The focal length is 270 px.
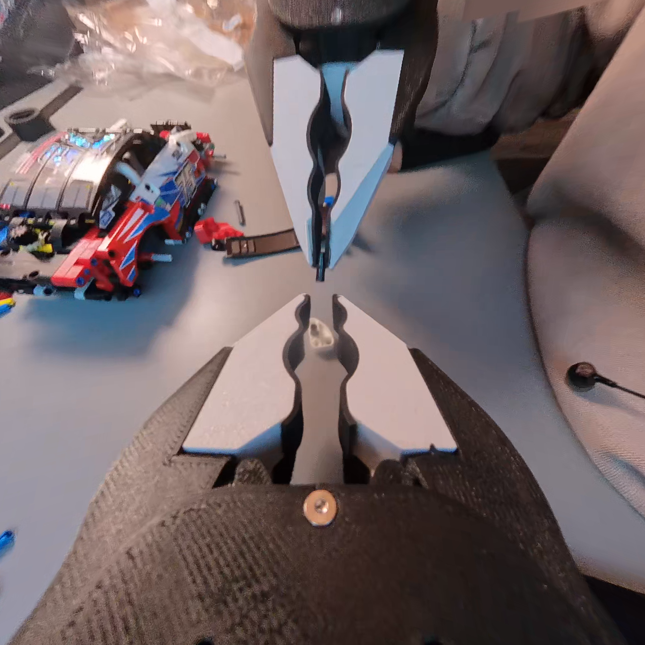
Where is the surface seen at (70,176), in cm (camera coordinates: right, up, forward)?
(-17.5, 10.1, 18.8)

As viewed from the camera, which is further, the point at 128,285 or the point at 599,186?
the point at 128,285

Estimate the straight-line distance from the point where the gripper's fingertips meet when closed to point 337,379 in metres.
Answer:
0.058

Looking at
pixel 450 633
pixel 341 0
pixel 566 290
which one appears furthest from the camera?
pixel 566 290

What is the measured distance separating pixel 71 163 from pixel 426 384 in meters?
0.271

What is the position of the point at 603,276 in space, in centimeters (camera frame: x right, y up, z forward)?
(16.6, 2.7, 15.9)

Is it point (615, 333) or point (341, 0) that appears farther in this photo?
point (615, 333)

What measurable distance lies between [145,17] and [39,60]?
0.189 metres

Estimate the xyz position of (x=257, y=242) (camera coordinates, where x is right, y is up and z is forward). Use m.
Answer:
(-0.057, 0.070, 0.237)

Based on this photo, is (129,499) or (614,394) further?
(614,394)

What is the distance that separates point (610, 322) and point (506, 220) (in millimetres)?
134

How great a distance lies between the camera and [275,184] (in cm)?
28.7

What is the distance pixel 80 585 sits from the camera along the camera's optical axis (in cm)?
4.4

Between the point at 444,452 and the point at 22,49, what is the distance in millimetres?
744

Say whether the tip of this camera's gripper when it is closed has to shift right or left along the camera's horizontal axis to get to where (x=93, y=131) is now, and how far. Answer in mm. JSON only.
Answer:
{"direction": "left", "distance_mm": 182}

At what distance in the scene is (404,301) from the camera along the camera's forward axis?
0.206 metres

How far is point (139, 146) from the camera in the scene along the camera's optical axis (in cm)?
24.1

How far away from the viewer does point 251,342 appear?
0.322ft

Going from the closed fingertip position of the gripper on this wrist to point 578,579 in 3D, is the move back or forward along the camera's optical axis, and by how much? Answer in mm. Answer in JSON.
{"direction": "back", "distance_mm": 108}

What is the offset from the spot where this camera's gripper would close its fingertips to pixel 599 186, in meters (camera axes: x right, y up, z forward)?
(0.164, 0.066, 0.007)

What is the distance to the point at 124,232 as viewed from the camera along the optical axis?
0.616 ft

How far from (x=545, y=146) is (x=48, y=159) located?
495 millimetres

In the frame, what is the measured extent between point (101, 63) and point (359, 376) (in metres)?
0.634

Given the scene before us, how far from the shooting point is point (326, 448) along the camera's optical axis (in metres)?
0.156

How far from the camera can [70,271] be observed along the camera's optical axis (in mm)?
168

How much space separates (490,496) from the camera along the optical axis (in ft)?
0.183

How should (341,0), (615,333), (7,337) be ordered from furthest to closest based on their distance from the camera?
(7,337)
(615,333)
(341,0)
